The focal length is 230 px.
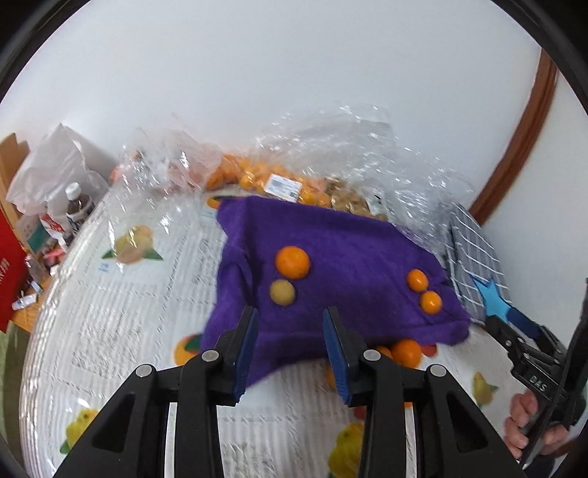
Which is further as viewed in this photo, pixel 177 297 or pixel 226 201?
pixel 226 201

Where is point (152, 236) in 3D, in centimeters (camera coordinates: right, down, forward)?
(-18.3, -2.5, 26.0)

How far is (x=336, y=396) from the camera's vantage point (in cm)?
18.8

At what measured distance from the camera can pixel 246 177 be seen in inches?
14.98

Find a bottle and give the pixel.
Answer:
[75, 205]

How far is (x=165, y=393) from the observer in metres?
0.06

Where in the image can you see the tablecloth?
(121, 316)

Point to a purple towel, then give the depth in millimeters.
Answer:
(341, 257), 325 millimeters

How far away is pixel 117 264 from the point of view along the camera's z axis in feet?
0.71

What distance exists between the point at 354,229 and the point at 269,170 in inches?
7.18

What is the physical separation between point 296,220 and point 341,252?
0.08m

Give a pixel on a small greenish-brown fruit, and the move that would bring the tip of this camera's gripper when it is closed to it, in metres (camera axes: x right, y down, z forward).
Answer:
(282,292), offset (-0.008, 0.003, 0.101)

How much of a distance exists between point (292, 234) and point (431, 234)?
0.27 m

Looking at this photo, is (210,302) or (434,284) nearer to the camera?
(210,302)

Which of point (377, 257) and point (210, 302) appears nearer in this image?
point (210, 302)

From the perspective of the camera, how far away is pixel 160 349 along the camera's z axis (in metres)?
0.17

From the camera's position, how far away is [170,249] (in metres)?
0.26

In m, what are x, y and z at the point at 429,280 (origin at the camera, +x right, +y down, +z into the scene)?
(0.232, 0.042, 0.324)

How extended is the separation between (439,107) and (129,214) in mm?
630

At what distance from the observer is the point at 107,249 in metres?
0.22

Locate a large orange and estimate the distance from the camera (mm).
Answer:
[293,262], 256 mm

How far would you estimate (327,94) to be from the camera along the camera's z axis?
1.139 ft
